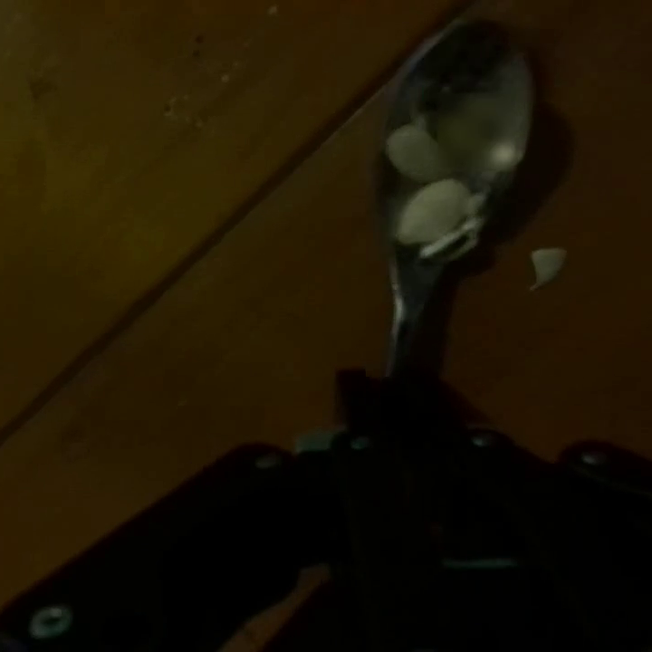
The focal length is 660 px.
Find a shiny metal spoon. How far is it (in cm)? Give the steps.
Pixel: (464, 82)
Edges: (376, 185), (494, 210)
Span in pixels = √((494 - 376)² + (210 - 185)²) = 121 px
Actual span ≈ 3.0 cm
Distance from the camera = focal length · actual span / span in pixels = 660 · 3.0 / 121 = 16.4 cm
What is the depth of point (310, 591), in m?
0.180
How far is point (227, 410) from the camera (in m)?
0.175
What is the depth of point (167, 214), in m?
0.167
